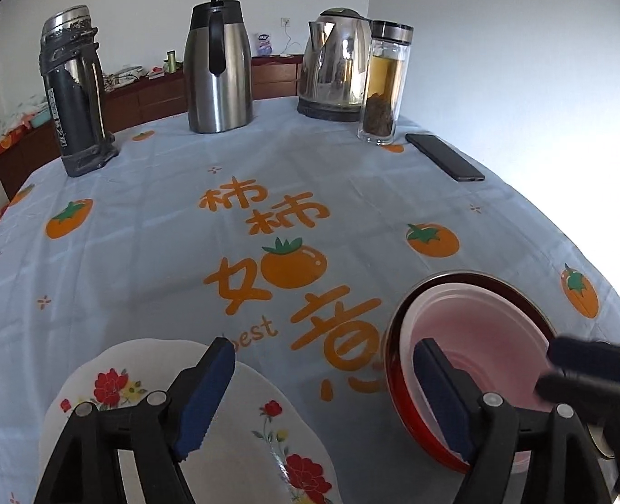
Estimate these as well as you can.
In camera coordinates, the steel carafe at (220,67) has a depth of 36.0 cm.
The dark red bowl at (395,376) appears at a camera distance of 11.1 cm.
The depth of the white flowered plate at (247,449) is 11.7 cm.
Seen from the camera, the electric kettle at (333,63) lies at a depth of 46.1 cm.
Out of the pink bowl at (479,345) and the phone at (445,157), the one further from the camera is the phone.
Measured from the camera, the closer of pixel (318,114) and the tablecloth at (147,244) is the tablecloth at (147,244).
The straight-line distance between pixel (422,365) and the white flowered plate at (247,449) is 9.9 cm.
